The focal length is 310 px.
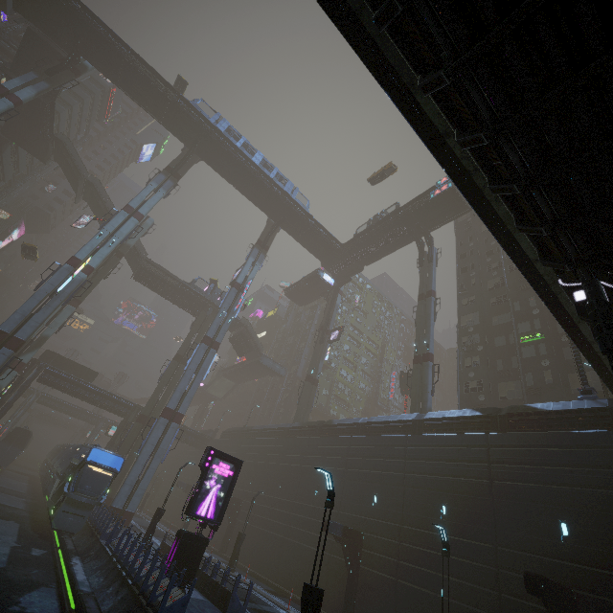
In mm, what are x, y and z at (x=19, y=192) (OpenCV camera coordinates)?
(-59198, -23620, 63250)

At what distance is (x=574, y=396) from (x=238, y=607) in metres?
30.2

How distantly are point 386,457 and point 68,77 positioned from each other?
53.7m

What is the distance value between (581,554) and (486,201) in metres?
17.2

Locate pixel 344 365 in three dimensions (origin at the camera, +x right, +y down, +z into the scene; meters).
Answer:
(8.24, 12.83, 66.75)

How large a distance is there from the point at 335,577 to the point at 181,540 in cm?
1377

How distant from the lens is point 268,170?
1879 inches

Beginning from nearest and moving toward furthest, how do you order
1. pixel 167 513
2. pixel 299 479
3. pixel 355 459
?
pixel 355 459 → pixel 299 479 → pixel 167 513

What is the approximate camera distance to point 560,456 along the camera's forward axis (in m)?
16.4

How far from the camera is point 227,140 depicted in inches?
1625

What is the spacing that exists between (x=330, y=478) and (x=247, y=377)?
5582 cm

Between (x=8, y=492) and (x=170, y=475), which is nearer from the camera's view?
(x=8, y=492)

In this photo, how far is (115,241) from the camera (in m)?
33.8

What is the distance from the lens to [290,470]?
3177cm

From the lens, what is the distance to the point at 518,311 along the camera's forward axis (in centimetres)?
3369

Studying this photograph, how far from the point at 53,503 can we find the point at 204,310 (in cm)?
3345

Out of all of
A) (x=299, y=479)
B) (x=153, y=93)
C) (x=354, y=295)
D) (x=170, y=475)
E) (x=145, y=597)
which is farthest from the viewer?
(x=354, y=295)

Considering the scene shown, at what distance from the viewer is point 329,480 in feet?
36.3

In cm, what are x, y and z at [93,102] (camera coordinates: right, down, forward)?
(-4098, -3932, 5894)

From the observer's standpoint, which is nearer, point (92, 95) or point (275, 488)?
point (275, 488)

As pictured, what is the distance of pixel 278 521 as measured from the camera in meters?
29.3

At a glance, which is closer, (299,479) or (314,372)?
(299,479)

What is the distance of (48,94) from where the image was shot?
3950cm
